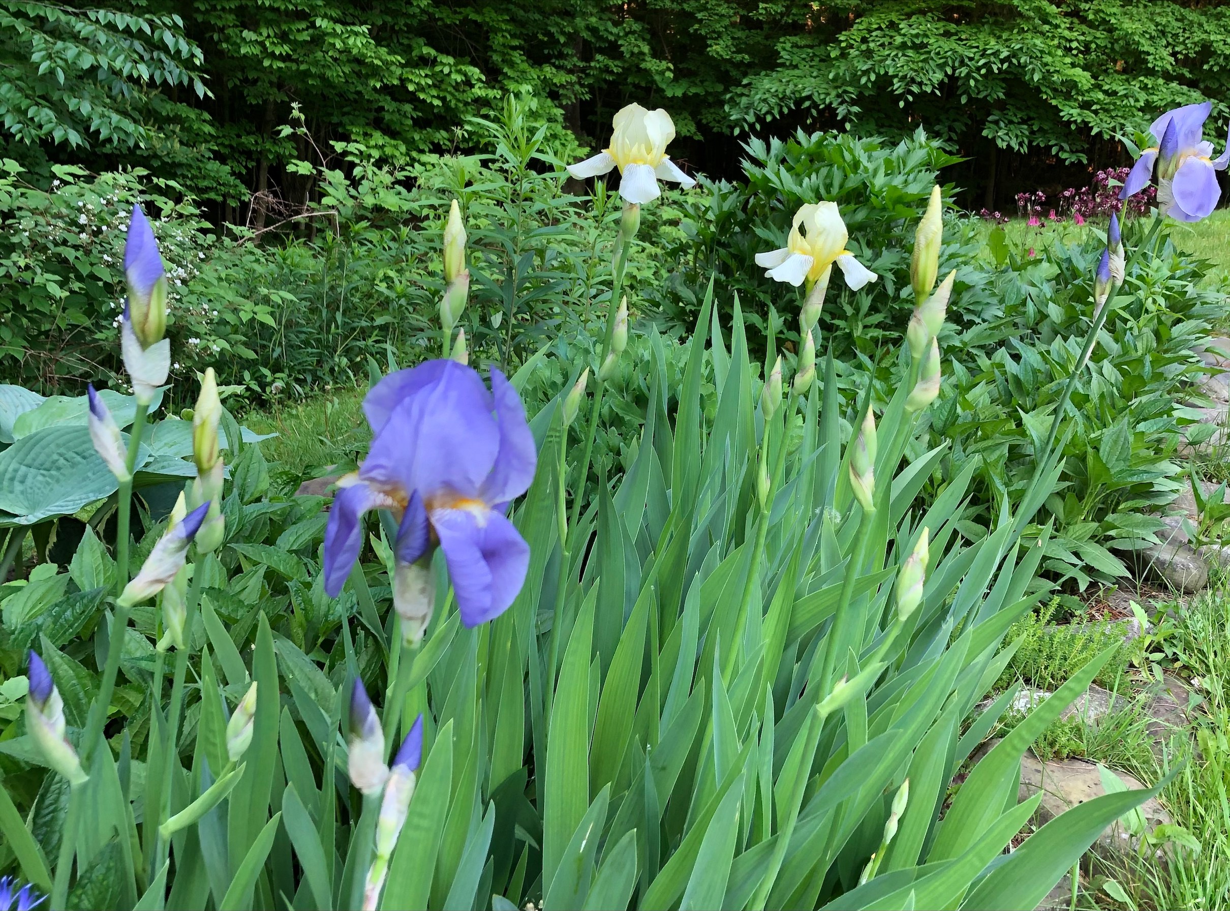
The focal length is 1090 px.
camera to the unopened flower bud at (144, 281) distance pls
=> About 24.4 inches from the camera.
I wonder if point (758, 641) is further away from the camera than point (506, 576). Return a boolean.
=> True
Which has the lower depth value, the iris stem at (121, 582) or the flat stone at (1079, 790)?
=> The iris stem is closer to the camera.
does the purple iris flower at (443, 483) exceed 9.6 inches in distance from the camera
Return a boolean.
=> True
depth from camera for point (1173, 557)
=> Looks like 76.0 inches.
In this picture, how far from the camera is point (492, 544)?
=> The camera is 22.5 inches from point (492, 544).
